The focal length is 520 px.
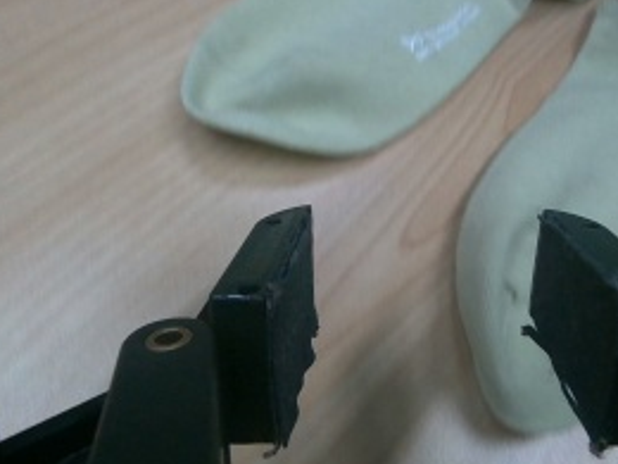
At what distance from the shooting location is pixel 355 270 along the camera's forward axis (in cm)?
14.3

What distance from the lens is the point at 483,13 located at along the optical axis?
7.70 inches

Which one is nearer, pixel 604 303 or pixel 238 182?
pixel 604 303

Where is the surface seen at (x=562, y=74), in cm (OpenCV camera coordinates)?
(9.6, -6.0, 18.5)

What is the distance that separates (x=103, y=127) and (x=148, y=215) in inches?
1.35

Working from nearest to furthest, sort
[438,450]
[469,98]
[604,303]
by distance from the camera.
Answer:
1. [604,303]
2. [438,450]
3. [469,98]

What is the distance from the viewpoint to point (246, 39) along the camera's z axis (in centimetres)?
18.3

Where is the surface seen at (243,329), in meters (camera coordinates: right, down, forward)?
(-0.009, 0.014, 0.074)

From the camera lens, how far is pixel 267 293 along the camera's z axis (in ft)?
0.239

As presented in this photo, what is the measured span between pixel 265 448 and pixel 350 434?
0.020 metres

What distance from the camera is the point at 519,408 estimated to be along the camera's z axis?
0.392 feet

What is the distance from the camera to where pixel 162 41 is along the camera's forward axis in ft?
0.591

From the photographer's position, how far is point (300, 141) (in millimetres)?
162

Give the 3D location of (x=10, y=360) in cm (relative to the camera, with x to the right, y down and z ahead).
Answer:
(-6.9, 3.0, 13.0)

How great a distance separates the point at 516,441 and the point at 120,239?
115 mm

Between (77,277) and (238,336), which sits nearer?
(238,336)

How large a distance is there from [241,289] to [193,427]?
2.3cm

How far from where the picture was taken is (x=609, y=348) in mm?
68

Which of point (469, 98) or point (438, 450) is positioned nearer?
point (438, 450)

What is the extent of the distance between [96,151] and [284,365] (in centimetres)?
10.7

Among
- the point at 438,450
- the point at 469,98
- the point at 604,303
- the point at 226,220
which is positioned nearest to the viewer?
the point at 604,303

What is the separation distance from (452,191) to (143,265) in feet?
0.300

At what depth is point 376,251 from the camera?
0.479 ft
